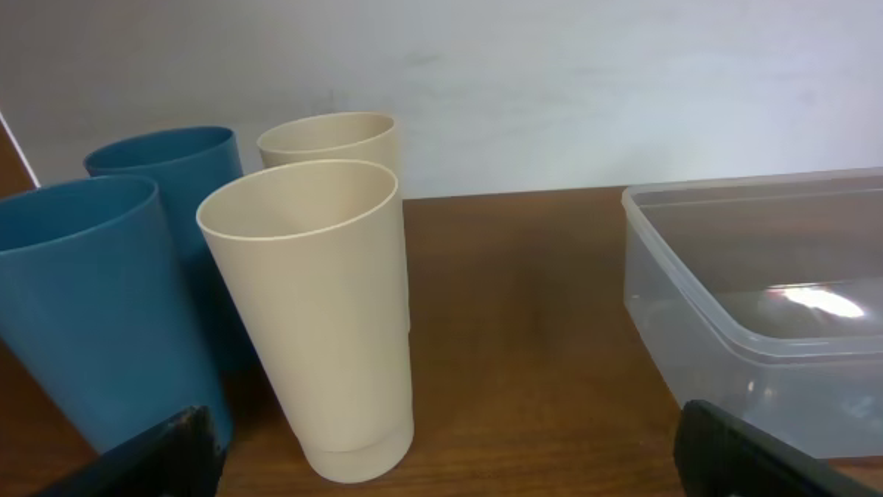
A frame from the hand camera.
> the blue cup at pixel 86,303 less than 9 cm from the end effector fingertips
no
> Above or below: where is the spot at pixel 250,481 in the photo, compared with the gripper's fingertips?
below
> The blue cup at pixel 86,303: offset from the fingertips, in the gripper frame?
left 16.2 cm, down 3.8 cm, forward 10.9 cm
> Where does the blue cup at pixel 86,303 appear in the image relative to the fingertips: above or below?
above
